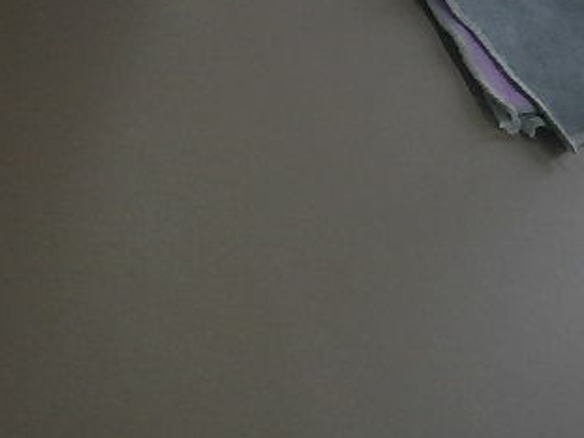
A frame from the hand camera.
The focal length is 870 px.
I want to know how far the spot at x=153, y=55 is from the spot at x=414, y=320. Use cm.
~16.4 centimeters

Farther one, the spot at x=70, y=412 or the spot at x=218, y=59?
The spot at x=218, y=59

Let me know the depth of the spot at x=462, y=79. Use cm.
~46.4 centimeters

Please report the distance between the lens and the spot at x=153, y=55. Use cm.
~39.3 centimeters

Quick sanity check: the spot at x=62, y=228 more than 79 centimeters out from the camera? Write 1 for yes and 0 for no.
0

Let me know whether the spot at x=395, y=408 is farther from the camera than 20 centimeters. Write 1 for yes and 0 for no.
1

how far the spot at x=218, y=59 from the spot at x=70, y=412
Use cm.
~18.8 centimeters

